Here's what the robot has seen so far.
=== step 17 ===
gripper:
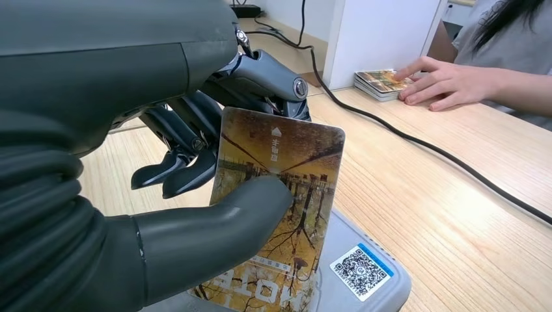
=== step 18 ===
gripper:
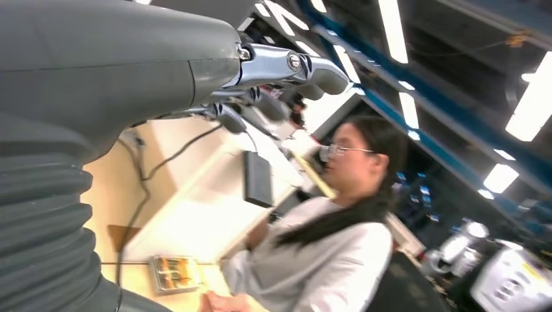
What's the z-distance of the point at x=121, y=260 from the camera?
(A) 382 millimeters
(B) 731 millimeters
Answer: A
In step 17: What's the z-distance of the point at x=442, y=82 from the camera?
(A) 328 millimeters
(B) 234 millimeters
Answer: A
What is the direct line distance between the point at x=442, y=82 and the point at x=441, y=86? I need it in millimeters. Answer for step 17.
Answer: 7 millimeters
